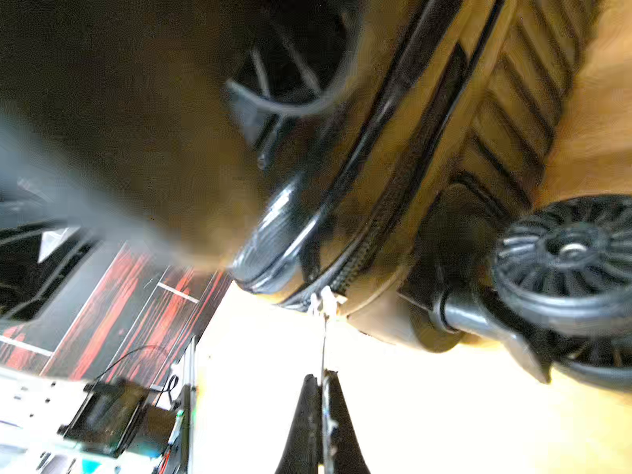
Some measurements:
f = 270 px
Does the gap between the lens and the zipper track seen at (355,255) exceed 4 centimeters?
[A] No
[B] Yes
B
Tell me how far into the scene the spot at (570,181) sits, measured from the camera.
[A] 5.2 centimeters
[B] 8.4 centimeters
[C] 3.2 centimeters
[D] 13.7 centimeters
D
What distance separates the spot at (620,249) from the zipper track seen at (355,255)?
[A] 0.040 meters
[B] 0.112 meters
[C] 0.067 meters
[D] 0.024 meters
C
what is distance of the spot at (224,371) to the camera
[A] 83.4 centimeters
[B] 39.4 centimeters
B
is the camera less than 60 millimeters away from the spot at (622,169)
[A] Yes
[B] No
B
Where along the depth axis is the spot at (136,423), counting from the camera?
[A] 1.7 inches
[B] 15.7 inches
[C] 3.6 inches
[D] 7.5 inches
B
